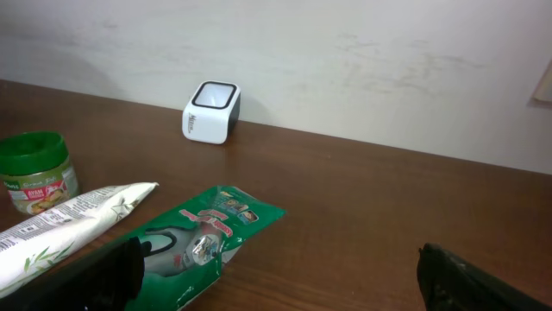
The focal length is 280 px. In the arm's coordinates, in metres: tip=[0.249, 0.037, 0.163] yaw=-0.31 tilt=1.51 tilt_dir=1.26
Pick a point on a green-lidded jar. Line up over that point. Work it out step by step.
Green-lidded jar: at (37, 172)
Where the gripper would land: below the picture
Gap right in the picture ≈ -0.259 m
Gap up in the picture ≈ 0.195 m
Picture right, in the arm's axes = (cos(yaw), sin(yaw)) = (cos(-0.31), sin(-0.31)) = (0.952, -0.305)
Picture up, in the arm's axes = (-sin(yaw), cos(yaw)) = (0.305, 0.952)
Move = gap right × picture right + gap up × picture up = -0.259 × (0.952, -0.305) + 0.195 × (0.305, 0.952) = (-0.187, 0.265) m
Target = tip + move = (0.249, 0.037) + (-0.187, 0.265) = (0.062, 0.302) m
Distance to move = √((-0.187)² + 0.265²) = 0.324 m
Lined up to begin with (within 0.02 m)? 0.324 ≥ 0.02, so no
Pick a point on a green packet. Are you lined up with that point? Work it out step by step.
Green packet: at (192, 238)
Where the gripper would land: below the picture
Gap right in the picture ≈ -0.074 m
Gap up in the picture ≈ 0.147 m
Picture right, in the arm's axes = (cos(yaw), sin(yaw)) = (cos(-0.31), sin(-0.31)) = (0.952, -0.305)
Picture up, in the arm's axes = (-sin(yaw), cos(yaw)) = (0.305, 0.952)
Move = gap right × picture right + gap up × picture up = -0.074 × (0.952, -0.305) + 0.147 × (0.305, 0.952) = (-0.026, 0.163) m
Target = tip + move = (0.249, 0.037) + (-0.026, 0.163) = (0.223, 0.200) m
Distance to move = √((-0.026)² + 0.163²) = 0.165 m
Lined up (within 0.02 m)? 0.165 ≥ 0.02, so no
